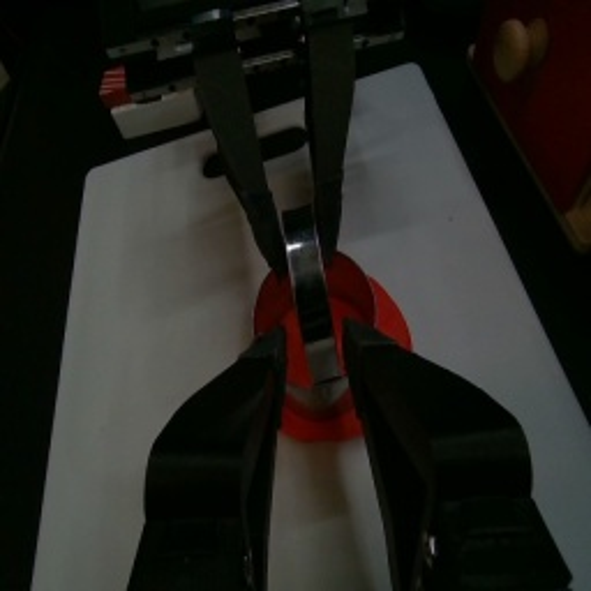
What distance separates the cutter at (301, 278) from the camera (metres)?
0.145 metres.
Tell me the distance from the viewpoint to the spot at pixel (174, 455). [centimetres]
7.2 centimetres.
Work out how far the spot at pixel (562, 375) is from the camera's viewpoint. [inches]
7.0 inches.
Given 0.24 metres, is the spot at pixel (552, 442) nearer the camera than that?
Yes.
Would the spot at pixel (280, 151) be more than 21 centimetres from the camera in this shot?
Yes.
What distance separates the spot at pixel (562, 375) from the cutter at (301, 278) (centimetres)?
14.0 centimetres.
